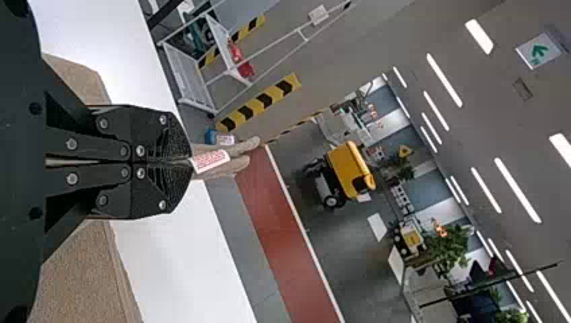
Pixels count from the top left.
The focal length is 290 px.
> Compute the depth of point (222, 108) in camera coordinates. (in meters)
Looks like 2.419 m.
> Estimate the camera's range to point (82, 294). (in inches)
Roughly 11.9 in.
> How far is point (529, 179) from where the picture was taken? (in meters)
Close to 4.496 m.
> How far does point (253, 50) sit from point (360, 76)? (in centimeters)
Somewhere around 94.5 cm.
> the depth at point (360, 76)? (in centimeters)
Around 256.8 cm.
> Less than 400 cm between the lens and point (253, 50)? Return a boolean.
true
